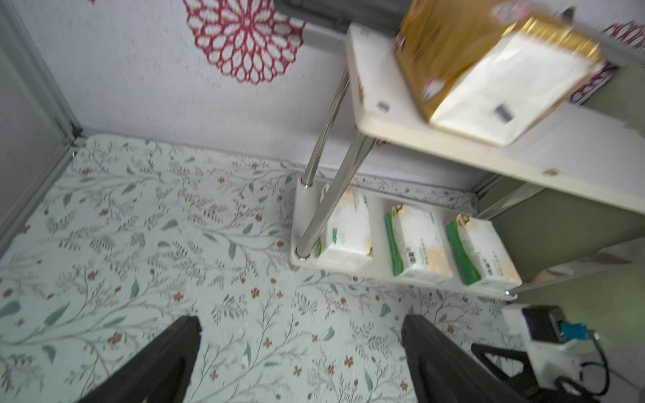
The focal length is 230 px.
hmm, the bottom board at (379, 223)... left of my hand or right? Right
